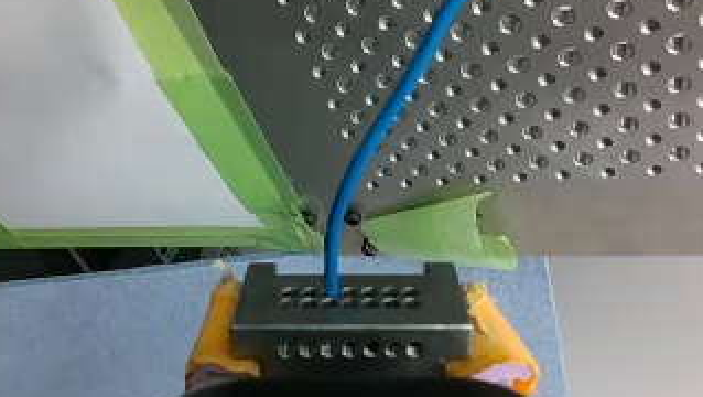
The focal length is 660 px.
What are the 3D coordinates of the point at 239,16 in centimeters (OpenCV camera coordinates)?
(-5.1, -8.2, 30.0)

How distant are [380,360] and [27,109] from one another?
366 millimetres

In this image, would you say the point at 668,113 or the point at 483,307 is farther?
the point at 668,113

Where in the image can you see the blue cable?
(419, 65)

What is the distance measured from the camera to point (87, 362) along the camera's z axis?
547mm

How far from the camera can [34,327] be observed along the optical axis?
0.54 meters

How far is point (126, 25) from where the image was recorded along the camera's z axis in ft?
1.05

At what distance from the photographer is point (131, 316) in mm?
509

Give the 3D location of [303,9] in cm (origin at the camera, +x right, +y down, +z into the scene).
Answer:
(-2.1, -8.2, 28.9)

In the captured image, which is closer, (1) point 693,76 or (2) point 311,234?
(1) point 693,76

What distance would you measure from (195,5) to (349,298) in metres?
0.22

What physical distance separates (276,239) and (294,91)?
140 mm

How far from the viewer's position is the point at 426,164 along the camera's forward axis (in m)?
0.35

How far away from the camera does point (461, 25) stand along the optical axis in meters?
0.28

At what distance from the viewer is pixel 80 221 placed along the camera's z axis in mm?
493

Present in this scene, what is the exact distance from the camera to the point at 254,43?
311 mm

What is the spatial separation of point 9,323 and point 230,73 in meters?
0.35

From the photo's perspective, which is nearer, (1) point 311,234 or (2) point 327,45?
(2) point 327,45
